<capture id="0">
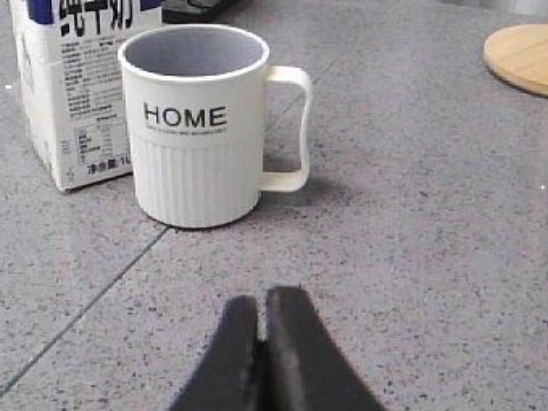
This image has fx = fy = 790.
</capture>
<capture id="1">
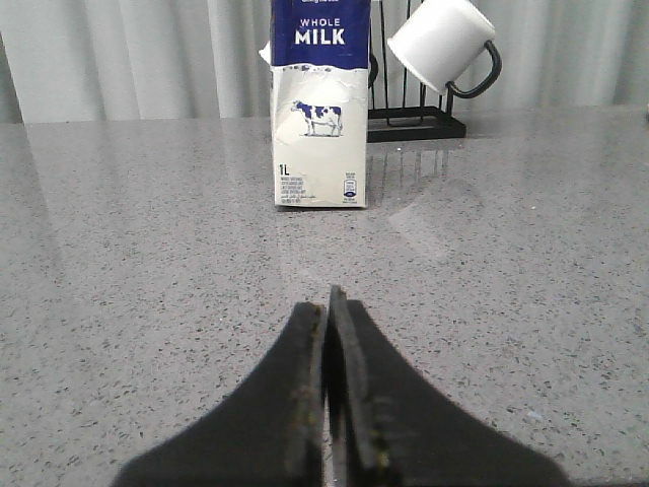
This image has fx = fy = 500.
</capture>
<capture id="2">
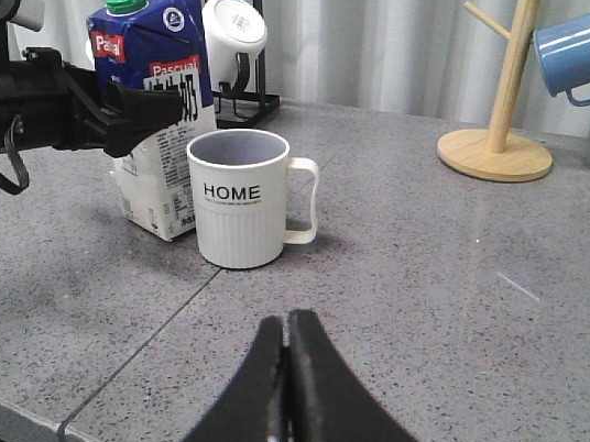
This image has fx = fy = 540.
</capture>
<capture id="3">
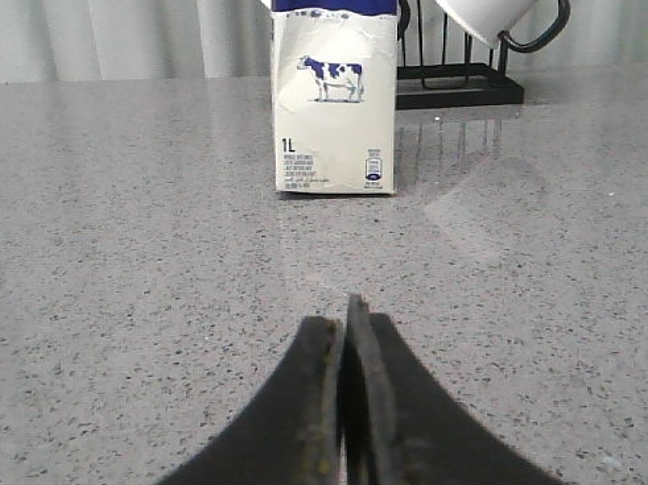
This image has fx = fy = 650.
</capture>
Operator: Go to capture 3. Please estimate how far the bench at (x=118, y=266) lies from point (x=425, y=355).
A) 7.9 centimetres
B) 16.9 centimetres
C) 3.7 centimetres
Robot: B)
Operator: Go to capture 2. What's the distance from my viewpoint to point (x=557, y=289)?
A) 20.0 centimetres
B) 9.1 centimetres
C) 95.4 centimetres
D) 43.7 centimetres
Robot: D)
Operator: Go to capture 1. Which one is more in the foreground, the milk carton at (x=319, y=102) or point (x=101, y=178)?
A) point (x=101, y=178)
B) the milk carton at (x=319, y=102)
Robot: B)
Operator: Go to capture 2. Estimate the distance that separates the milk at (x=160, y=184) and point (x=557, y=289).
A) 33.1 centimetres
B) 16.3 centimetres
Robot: A)
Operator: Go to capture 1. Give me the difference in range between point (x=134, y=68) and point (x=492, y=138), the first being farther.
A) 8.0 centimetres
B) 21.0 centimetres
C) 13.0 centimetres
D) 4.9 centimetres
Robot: C)
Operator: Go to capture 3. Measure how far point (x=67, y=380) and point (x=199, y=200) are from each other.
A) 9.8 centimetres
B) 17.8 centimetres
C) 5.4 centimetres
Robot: B)
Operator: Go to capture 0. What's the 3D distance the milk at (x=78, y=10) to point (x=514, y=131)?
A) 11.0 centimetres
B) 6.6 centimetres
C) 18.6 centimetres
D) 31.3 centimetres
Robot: D)
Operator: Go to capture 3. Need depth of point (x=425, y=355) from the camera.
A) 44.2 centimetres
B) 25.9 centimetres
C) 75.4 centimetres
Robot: B)
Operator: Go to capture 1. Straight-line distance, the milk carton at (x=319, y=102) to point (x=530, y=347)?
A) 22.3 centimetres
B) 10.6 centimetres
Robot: A)
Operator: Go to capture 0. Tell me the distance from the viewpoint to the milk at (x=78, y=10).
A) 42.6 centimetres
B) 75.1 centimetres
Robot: A)
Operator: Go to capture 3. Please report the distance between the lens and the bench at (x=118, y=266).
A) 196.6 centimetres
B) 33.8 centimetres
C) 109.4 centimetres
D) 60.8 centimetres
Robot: B)
